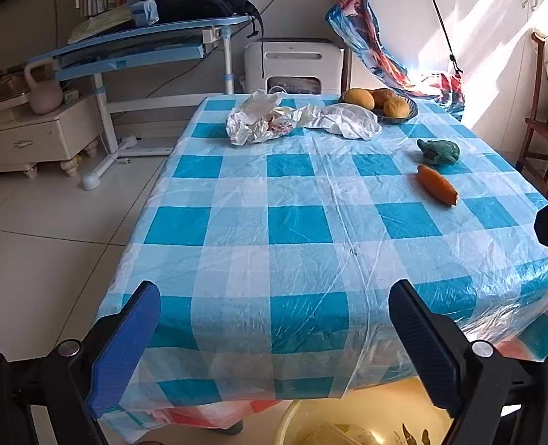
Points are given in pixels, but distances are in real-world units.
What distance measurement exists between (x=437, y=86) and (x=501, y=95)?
38.2 centimetres

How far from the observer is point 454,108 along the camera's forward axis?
100.1 cm

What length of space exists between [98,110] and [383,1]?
1.296 metres

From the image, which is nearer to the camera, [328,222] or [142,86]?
[328,222]

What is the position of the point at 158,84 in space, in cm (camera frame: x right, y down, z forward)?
(-53.6, -62.8, 126.1)

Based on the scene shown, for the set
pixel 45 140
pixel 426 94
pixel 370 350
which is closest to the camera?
pixel 370 350

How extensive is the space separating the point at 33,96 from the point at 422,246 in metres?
1.466

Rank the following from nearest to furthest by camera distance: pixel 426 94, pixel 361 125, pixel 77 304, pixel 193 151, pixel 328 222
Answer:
1. pixel 328 222
2. pixel 193 151
3. pixel 361 125
4. pixel 77 304
5. pixel 426 94

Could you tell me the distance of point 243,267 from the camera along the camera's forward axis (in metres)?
0.240

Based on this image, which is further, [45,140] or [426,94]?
[45,140]

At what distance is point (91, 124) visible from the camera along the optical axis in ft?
3.966

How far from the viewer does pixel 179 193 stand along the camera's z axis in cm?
32.0

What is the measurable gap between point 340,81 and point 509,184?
0.848 metres

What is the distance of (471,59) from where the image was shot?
2.992 feet

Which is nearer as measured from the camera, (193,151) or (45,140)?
(193,151)

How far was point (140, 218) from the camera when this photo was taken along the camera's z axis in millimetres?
287

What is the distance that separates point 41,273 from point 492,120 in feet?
5.990

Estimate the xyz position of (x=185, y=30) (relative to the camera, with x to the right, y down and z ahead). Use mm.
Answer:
(-258, -552, 752)

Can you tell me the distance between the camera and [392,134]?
1.458 feet

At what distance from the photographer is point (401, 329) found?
0.324 feet

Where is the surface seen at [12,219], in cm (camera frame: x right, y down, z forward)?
(-109.0, 1.2, 95.8)

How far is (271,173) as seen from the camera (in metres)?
0.353

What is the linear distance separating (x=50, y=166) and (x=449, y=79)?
1.852m
